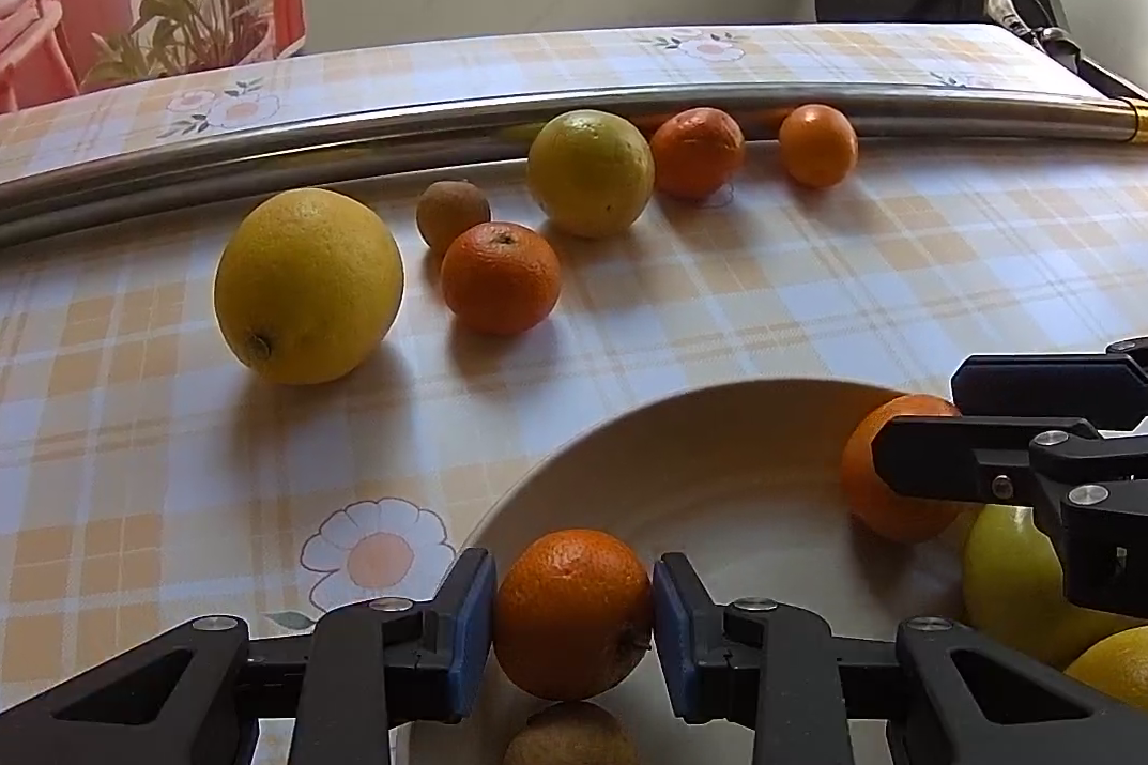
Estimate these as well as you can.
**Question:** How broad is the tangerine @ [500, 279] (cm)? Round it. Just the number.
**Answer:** 4

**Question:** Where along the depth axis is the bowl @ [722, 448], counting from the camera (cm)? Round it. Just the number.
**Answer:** 21

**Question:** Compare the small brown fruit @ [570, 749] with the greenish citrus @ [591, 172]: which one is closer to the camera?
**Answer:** small brown fruit

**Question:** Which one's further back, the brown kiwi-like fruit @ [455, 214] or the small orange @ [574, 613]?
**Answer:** brown kiwi-like fruit

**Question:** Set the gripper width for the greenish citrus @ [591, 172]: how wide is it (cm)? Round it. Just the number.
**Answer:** 5

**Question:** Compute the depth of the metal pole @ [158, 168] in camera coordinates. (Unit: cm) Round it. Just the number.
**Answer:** 28

